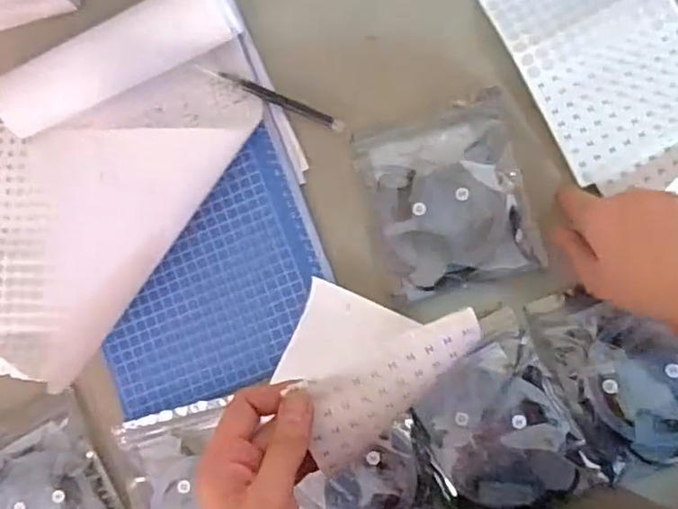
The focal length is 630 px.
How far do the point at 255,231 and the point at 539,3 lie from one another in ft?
0.983

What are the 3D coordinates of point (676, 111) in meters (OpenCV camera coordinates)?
(0.258, -0.109, 0.482)

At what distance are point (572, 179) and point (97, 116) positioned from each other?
1.298 feet

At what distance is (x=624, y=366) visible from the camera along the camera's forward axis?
0.478m

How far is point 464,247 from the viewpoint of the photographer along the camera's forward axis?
505mm

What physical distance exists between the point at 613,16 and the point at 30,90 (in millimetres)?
477

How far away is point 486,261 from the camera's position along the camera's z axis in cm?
50.1

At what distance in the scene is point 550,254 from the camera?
19.52 inches

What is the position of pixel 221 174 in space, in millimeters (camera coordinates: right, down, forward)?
(-99, -67, 531)

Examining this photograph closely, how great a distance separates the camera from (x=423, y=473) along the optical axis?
0.493 m

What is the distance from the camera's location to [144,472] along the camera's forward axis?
1.727 feet

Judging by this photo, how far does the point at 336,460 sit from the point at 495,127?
28.7 cm

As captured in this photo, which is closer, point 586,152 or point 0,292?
point 586,152

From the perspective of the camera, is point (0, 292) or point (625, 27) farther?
point (0, 292)

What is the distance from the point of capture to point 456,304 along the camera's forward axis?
1.653 ft

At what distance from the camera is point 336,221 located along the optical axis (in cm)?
52.6

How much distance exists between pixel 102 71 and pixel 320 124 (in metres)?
0.187

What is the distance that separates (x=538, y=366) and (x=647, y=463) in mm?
105

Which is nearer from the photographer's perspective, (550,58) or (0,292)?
(550,58)

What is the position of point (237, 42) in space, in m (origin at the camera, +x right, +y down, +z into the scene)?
(-0.087, -0.182, 0.542)

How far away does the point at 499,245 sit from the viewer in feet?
1.640
